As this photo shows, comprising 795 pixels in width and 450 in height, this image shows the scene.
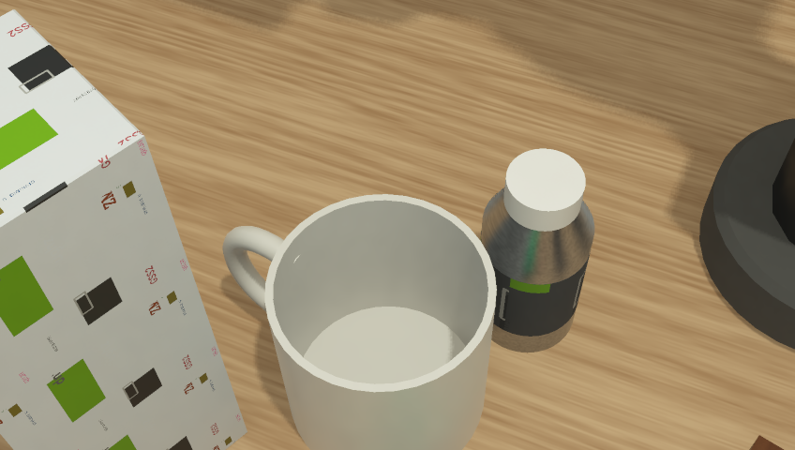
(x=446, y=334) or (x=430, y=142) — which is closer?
(x=446, y=334)

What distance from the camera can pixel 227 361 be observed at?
1.451ft

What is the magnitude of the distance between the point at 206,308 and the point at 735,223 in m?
0.240

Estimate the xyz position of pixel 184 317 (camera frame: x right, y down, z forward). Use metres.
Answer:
(-0.071, 0.031, 0.333)

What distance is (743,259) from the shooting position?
0.429 meters

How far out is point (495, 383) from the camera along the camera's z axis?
0.433 m

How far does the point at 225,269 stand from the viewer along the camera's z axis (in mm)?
471

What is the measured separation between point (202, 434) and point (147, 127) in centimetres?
19.4

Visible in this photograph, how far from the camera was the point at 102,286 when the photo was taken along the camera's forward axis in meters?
0.292

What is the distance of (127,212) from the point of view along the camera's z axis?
10.99 inches

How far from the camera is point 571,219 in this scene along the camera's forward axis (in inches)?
14.91

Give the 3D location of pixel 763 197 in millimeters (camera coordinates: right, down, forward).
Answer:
(164, -12, 445)

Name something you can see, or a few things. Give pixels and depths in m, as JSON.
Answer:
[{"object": "mug", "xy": [376, 322], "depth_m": 0.448}]

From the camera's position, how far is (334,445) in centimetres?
39.0

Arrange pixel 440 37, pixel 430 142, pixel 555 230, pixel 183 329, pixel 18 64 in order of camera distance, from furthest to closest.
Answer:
1. pixel 440 37
2. pixel 430 142
3. pixel 555 230
4. pixel 183 329
5. pixel 18 64

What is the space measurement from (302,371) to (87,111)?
4.93 inches

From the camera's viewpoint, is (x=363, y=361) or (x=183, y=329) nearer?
(x=183, y=329)

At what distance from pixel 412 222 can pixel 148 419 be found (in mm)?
125
